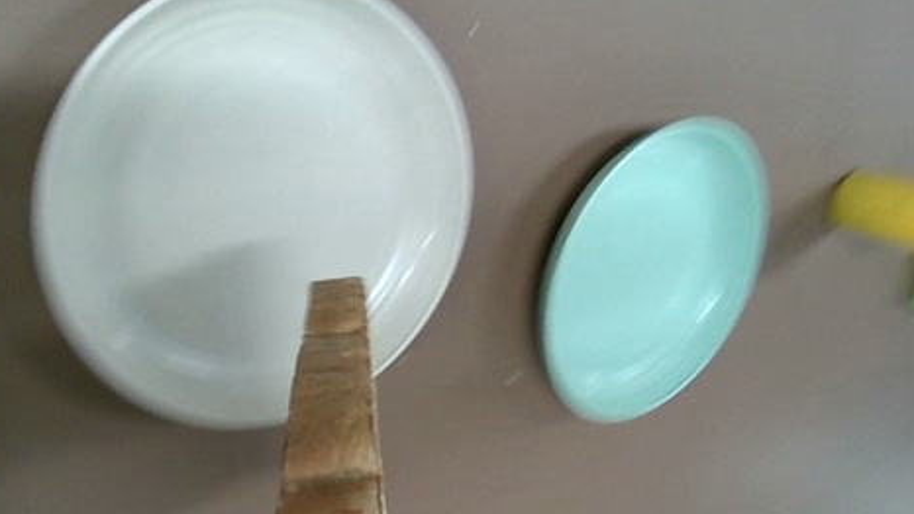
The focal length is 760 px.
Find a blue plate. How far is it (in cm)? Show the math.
Position in the image: (654, 261)
Opposite edges: (586, 417), (718, 120)
Size in the image = sqrt((718 - 586)^2 + (417 - 120)^2) = 325 px
True size ≈ 20.7 cm
Distance = focal length * true size / size in the image = 760 * 20.7 / 325 = 48.4 cm
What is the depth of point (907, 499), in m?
1.036
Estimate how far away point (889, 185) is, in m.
0.587
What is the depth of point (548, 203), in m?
0.453
